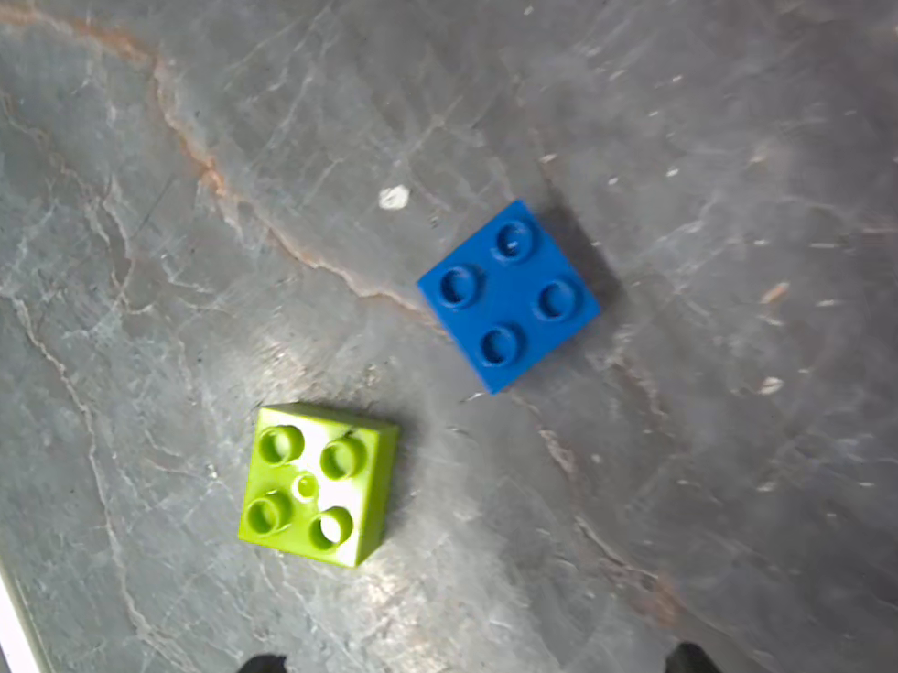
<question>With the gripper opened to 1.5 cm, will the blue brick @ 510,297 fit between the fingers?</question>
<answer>nope</answer>
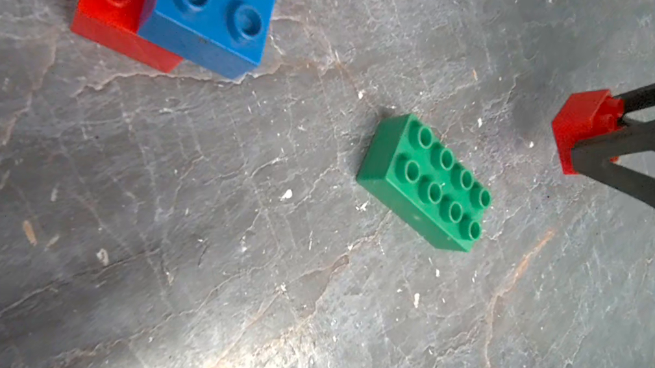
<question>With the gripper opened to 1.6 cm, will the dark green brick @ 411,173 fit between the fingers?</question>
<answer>nope</answer>
